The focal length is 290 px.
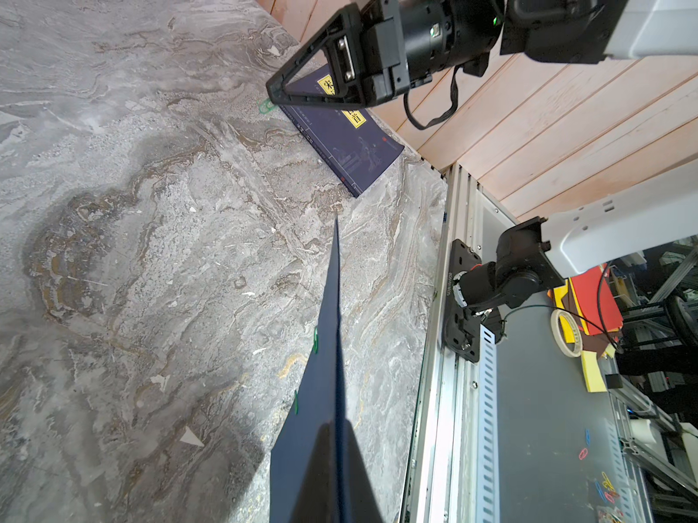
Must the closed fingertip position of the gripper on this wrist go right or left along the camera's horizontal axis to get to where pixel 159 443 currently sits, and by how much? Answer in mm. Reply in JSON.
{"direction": "left", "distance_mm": 137}

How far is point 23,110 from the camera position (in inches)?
9.46

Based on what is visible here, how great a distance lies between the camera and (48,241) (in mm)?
217

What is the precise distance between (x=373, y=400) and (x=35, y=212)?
1.124ft

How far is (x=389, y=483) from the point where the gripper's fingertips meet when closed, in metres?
0.262

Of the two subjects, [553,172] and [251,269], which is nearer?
[251,269]

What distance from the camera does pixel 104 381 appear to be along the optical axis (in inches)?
8.05

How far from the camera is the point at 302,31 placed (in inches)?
21.36

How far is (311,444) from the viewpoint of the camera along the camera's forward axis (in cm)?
10.6

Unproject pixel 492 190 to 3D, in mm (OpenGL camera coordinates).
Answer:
(322, 149, -683)

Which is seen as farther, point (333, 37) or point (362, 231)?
point (362, 231)

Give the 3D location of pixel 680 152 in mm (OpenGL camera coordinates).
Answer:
(574, 177, -543)

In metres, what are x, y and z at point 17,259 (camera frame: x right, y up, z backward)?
(-0.243, 0.002, -0.203)

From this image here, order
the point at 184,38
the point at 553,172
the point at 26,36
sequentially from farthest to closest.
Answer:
the point at 553,172, the point at 184,38, the point at 26,36

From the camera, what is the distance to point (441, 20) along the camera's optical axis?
0.234 m

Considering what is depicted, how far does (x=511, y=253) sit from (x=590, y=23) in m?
0.242

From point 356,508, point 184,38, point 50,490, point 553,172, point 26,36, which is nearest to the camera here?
point 356,508

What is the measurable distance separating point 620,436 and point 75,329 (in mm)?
876

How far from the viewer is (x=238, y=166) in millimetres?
340

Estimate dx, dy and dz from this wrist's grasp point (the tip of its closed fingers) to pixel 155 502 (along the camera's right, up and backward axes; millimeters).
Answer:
(-131, -106, -102)

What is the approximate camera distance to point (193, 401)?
0.230m

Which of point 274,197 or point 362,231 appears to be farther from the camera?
point 362,231

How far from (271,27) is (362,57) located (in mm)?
354

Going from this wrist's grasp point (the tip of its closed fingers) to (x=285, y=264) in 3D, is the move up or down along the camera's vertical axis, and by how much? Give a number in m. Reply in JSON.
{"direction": "up", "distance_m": 0.049}

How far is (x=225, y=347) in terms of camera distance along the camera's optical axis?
0.850 feet

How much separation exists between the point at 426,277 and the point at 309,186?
0.711 feet

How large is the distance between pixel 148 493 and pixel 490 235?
0.627 meters
